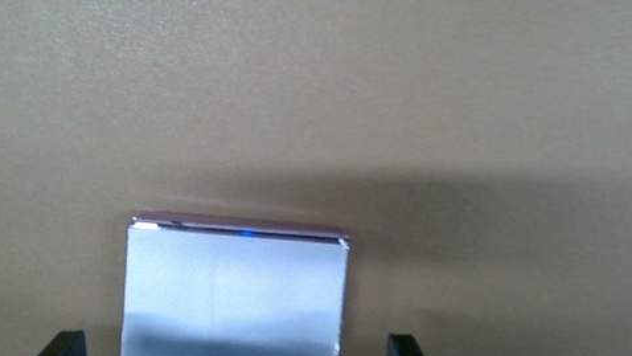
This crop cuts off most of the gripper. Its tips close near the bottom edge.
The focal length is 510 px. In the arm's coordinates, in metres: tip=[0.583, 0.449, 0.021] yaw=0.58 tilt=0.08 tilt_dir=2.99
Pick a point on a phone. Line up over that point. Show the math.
Phone: at (234, 344)
Spot straight below the gripper: (245, 333)
Offset right in the picture: about -0.004 m
Offset up in the picture: about -0.004 m
Picture right, in the arm's axes = (cos(yaw), sin(yaw)) = (cos(0.58), sin(0.58)) = (0.836, 0.548)
Picture up, in the arm's axes = (-sin(yaw), cos(yaw)) = (-0.548, 0.836)
Move = offset right * picture right + offset up * picture up = -0.004 * (0.836, 0.548) + (-0.004) * (-0.548, 0.836) = (-0.001, -0.006) m
New position = tip + move = (0.583, 0.449) + (-0.001, -0.006) = (0.582, 0.443) m
Length of the move = sqrt((-0.001)^2 + (-0.006)^2) = 0.006 m
Lined up to begin with (within 0.02 m)? 0.006 < 0.02, so yes
